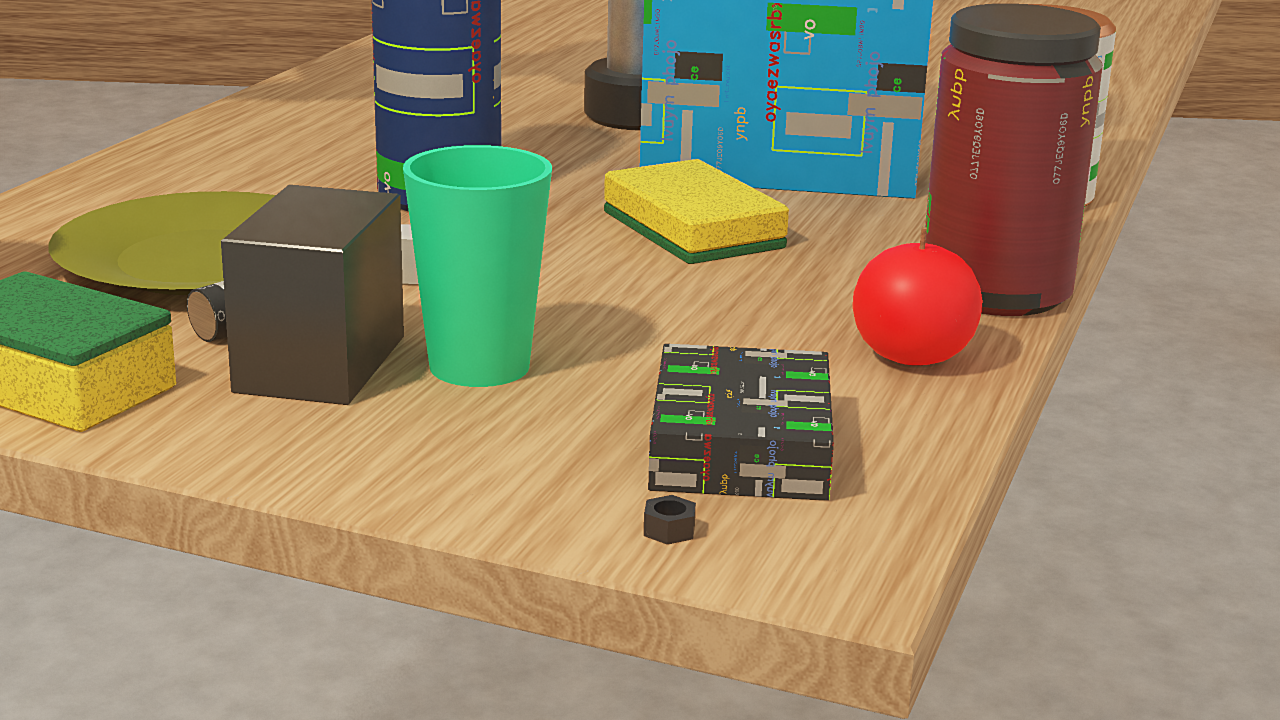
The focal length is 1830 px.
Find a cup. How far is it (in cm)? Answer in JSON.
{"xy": [478, 257], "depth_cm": 79.8}
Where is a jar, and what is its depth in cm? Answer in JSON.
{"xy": [1015, 150], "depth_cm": 88.6}
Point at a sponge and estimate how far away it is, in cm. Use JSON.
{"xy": [696, 211], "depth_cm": 98.9}
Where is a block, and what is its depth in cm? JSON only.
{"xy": [313, 293], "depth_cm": 78.8}
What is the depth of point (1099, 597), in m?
2.143
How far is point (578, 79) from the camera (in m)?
1.333
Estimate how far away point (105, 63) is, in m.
4.106
